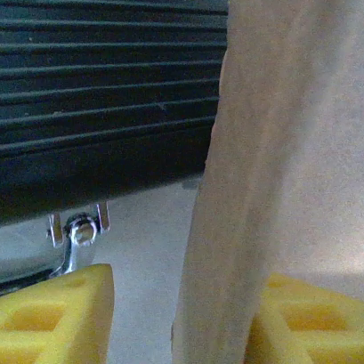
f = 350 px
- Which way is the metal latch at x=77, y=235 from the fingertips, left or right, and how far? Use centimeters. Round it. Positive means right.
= -3
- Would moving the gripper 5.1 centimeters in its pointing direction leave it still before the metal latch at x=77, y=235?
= No
